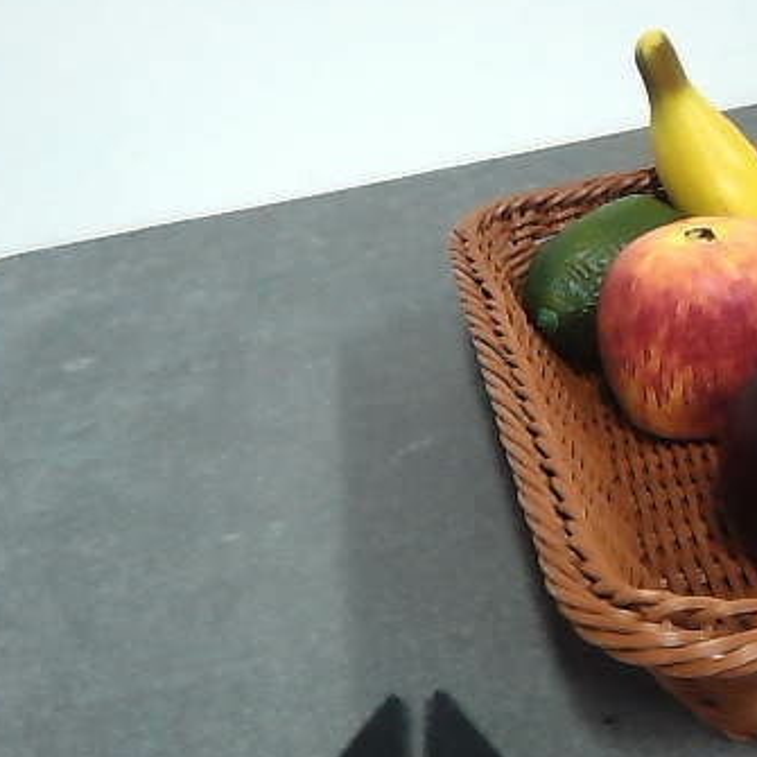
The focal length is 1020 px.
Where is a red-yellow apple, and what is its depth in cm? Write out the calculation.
Pixel: (706, 297)
Edges: (703, 218), (703, 437)
Apparent size = 437 - 218 = 219 px
Actual size ≈ 7.1 cm
Distance = focal length · actual size / apparent size = 1020 · 7.1 / 219 = 33.1 cm
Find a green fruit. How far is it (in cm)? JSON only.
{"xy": [570, 263], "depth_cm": 38.3}
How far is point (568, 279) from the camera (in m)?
0.38
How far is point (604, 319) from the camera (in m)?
0.34
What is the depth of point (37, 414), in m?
0.49
